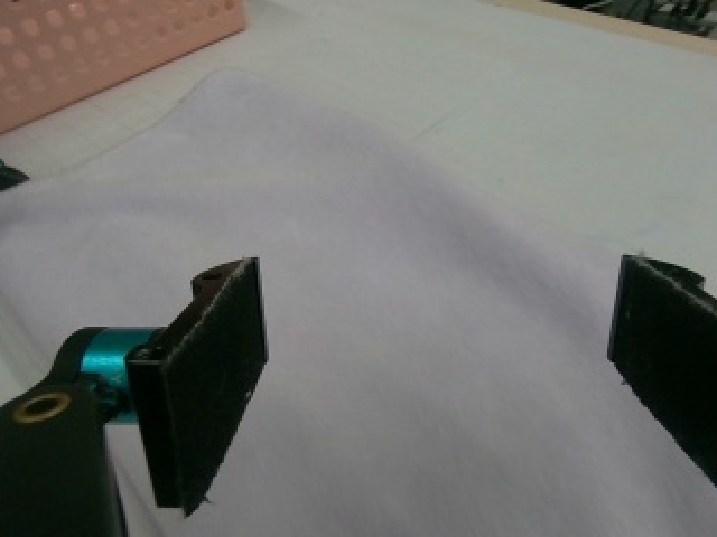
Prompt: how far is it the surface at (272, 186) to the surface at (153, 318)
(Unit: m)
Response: They're about 0.093 m apart.

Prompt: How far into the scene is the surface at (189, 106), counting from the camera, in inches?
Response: Depth: 13.1 in.

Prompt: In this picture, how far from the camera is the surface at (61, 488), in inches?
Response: I'd say 2.0 in.

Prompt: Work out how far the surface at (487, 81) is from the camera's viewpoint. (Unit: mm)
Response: Around 314 mm.

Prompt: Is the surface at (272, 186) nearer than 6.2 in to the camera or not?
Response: no

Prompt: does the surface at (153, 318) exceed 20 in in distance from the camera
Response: no

